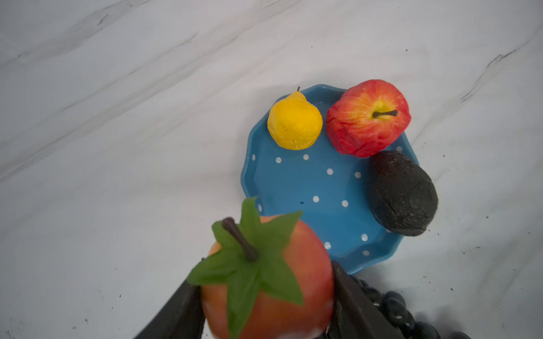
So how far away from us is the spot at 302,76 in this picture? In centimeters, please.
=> Around 25.5 cm.
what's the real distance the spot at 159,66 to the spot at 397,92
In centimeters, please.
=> Around 28.1 cm.
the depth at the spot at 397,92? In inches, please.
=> Around 6.6 in.
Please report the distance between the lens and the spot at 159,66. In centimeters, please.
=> Around 25.5 cm.
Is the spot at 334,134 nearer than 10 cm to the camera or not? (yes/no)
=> No.
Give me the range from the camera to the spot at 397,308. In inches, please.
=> Around 6.6 in.
